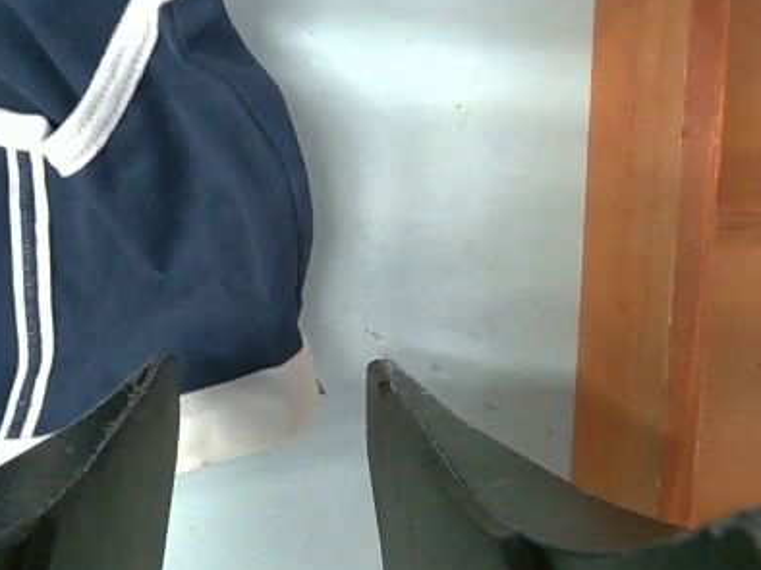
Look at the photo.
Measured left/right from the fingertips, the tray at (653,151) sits 7.0 cm right.
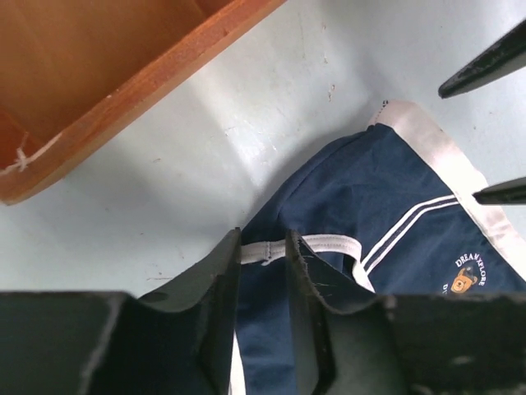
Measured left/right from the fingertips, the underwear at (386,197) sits 6.7 cm right.
